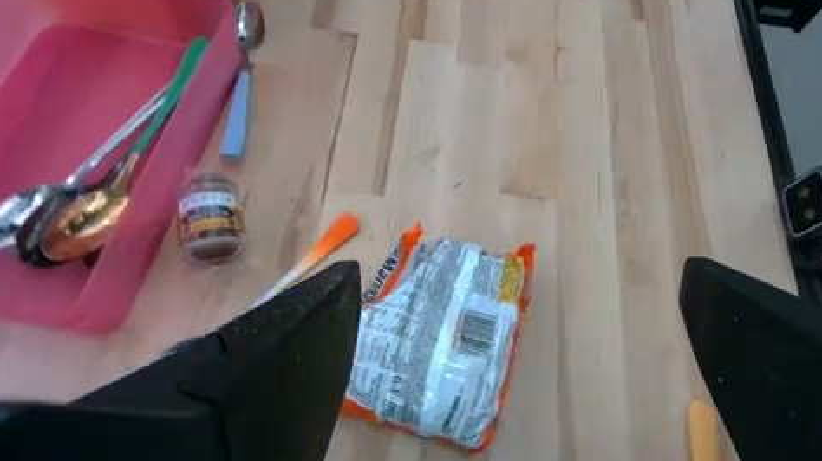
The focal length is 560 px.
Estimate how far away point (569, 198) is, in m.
0.440
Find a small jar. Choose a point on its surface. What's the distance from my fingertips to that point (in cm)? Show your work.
Where the fingertips would meet: pixel (525, 281), depth ≈ 11.0 cm
Small jar: pixel (212, 215), depth ≈ 35.9 cm
Forward = object depth − fingertip depth = 35.9 − 11.0 = 24.9 cm
Right of the fingertips ≈ -17.7 cm
Down from the fingertips ≈ 0.2 cm
Distance = √(forward² + right² + down²) = √(24.9² + (-17.7)² + 0.2²) = 30.6 cm
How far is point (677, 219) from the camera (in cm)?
44.2
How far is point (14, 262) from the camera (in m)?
0.370
